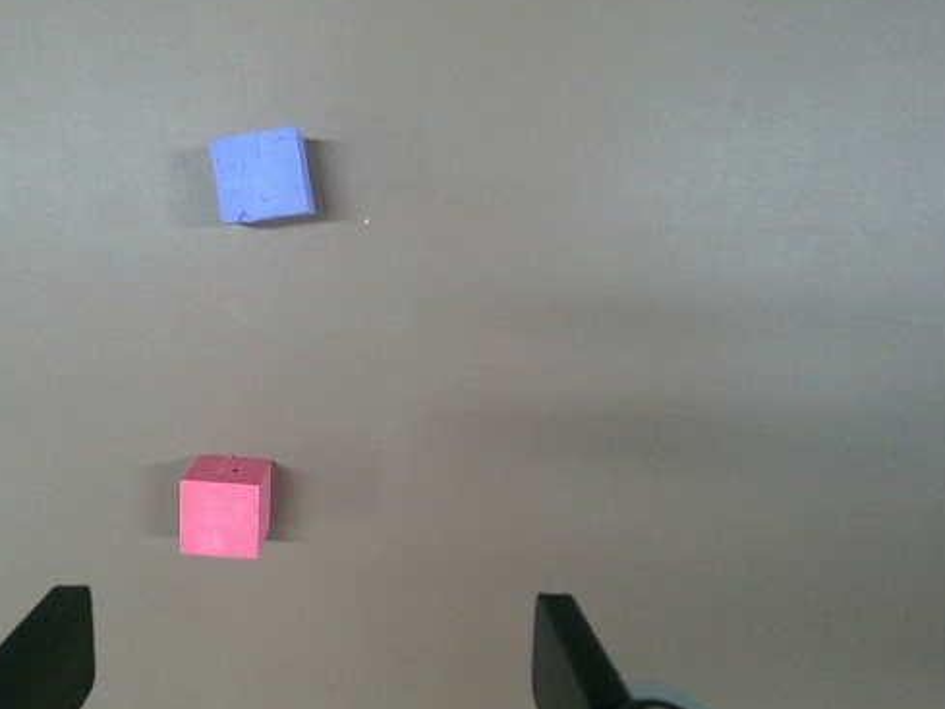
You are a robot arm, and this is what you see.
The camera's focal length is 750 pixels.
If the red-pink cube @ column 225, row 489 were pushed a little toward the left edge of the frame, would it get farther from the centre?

yes

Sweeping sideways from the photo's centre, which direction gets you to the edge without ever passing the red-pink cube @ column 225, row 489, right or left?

right

